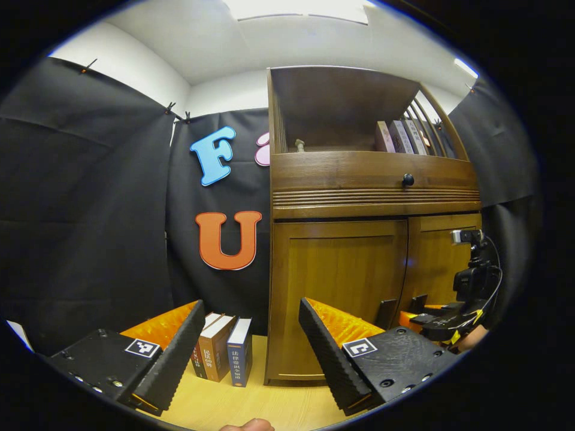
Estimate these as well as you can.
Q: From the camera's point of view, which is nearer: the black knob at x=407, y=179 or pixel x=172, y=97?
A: That's the black knob at x=407, y=179.
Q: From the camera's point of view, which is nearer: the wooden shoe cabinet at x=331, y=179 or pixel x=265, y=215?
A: That's the wooden shoe cabinet at x=331, y=179.
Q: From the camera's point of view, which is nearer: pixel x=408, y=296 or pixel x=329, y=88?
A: That's pixel x=408, y=296.
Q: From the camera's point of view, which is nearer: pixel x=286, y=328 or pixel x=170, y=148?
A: That's pixel x=286, y=328.
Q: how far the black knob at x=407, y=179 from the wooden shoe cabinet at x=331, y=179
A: They're about 6.3 inches apart.
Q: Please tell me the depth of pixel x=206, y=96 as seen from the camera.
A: It's roughly 51.0 inches from the lens.
